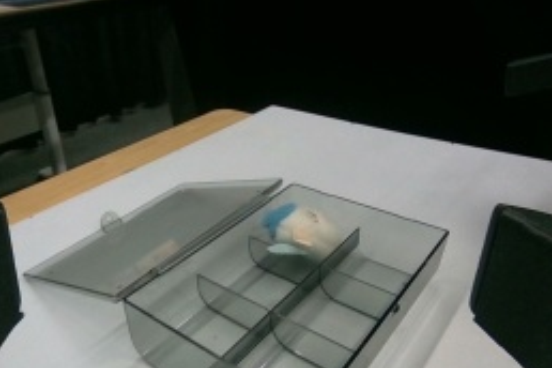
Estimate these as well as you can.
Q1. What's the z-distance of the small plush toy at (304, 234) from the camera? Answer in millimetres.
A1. roughly 318 mm

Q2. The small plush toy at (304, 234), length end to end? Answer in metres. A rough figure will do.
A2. roughly 0.06 m

